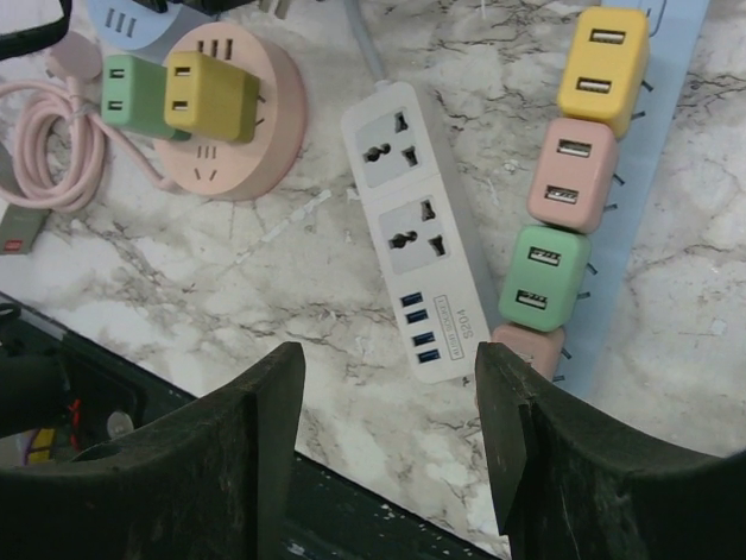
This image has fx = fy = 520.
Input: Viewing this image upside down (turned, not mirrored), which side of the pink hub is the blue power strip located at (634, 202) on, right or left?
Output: Left.
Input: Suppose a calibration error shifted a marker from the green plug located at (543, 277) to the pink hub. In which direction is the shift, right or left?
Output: Left.
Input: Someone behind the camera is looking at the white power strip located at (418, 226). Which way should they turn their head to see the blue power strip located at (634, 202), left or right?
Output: Right.
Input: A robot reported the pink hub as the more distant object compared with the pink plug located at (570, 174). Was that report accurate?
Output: Yes.
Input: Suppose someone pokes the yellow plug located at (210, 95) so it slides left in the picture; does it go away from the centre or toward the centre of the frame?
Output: Away from the centre.
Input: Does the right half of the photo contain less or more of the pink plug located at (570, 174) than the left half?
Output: More.
